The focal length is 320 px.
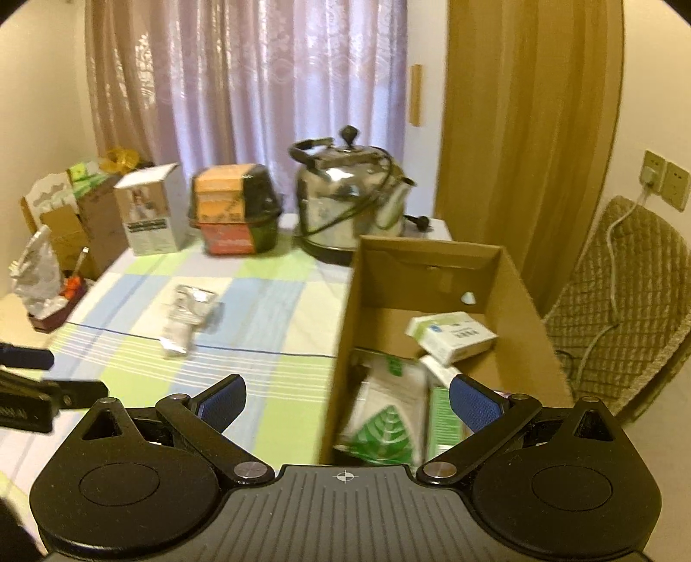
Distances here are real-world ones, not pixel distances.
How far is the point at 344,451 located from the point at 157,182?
615mm

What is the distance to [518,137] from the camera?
618 mm

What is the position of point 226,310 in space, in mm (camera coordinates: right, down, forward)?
(-202, 18, 517)

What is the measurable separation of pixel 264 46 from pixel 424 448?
1.631m

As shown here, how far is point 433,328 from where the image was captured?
390mm

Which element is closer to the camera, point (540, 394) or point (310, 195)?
point (540, 394)

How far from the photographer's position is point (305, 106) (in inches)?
52.93

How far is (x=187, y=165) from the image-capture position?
1.472 metres

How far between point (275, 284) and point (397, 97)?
3.893 feet

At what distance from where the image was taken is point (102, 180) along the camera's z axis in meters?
1.054

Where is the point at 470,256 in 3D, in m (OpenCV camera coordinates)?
(0.176, -0.062, 0.433)

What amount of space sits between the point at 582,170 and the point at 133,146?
2.107 meters

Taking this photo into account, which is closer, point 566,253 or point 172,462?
point 172,462

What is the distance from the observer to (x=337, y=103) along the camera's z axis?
130.8 centimetres

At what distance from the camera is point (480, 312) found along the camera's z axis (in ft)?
1.629

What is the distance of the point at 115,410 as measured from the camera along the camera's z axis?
68mm

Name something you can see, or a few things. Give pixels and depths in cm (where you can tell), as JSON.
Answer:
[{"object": "packet", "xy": [186, 318], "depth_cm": 47.1}, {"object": "leaf-printed bag", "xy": [385, 424], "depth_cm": 28.8}, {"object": "white-green carton", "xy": [454, 337], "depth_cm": 38.4}, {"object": "quilted chair", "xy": [622, 303], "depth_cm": 52.8}, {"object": "box", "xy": [346, 329]}]

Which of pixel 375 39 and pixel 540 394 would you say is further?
pixel 375 39
